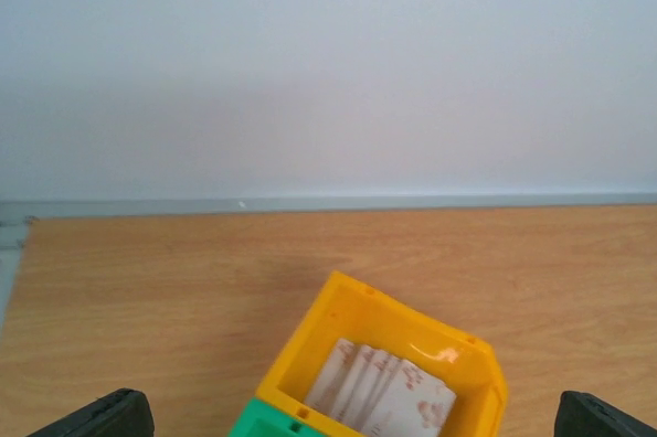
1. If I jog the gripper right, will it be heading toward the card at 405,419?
yes
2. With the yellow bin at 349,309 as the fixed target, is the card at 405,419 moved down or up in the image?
up
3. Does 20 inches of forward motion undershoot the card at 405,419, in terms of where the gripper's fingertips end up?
no
